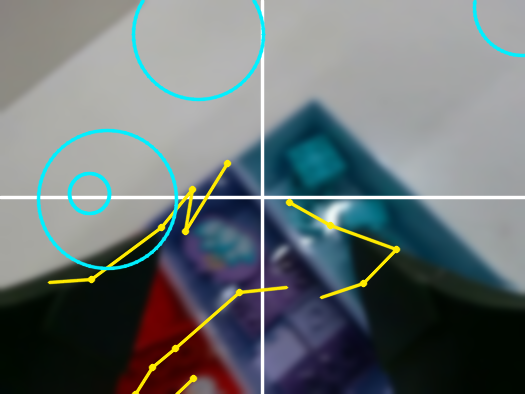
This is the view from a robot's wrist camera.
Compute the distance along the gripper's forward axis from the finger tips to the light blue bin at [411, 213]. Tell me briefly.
About 44 millimeters, forward only.
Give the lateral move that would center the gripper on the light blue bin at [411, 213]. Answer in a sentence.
I'd say 102 millimeters right.
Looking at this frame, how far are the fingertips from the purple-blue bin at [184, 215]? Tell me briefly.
100 millimeters.
